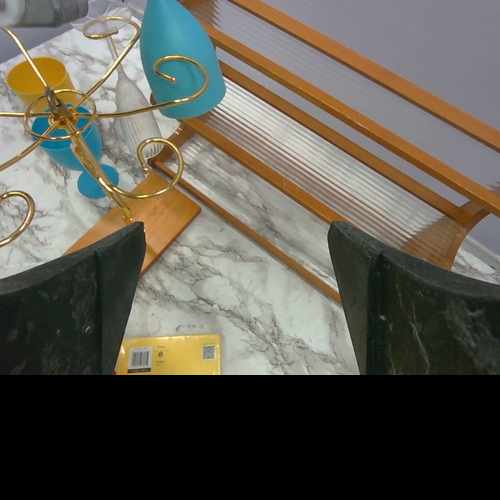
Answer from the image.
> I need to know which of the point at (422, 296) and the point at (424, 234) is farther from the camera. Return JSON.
{"answer": "point at (424, 234)"}
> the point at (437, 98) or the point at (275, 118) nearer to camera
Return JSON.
{"answer": "point at (437, 98)"}
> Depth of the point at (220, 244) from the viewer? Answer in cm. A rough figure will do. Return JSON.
{"answer_cm": 55}
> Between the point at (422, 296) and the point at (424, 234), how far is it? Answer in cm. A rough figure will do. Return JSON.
{"answer_cm": 50}
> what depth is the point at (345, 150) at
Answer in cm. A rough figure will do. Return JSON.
{"answer_cm": 49}
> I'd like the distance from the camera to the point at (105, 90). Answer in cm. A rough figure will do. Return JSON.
{"answer_cm": 69}
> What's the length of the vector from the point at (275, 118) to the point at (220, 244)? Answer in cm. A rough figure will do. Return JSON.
{"answer_cm": 31}
